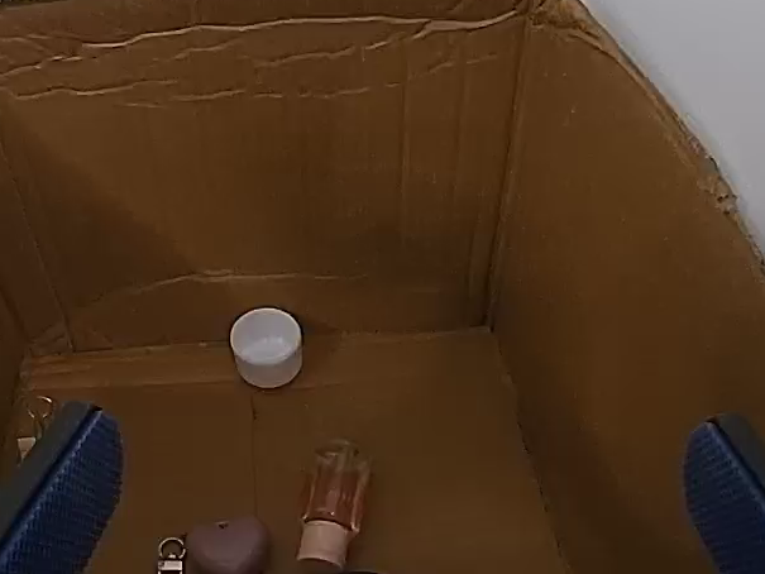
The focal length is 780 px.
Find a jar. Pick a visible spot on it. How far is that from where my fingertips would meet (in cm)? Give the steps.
Where the fingertips would meet: at (407, 419), depth ~ 12.9 cm
Jar: at (268, 348), depth ~ 38.0 cm
Forward = object depth - fingertip depth = 38.0 - 12.9 = 25.1 cm
Right of the fingertips ~ -6.7 cm
Down from the fingertips ~ 3.5 cm
Total distance = sqrt(forward**2 + right**2 + down**2) = sqrt(25.1**2 + (-6.7)**2 + 3.5**2) = 26.2 cm
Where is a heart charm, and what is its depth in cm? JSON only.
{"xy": [228, 553], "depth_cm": 30.4}
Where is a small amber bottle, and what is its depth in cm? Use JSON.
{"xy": [334, 502], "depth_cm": 32.6}
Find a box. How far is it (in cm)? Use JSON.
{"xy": [268, 63], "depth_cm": 31.5}
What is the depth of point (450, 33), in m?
0.315
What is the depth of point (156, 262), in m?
0.378
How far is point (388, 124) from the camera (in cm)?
34.1
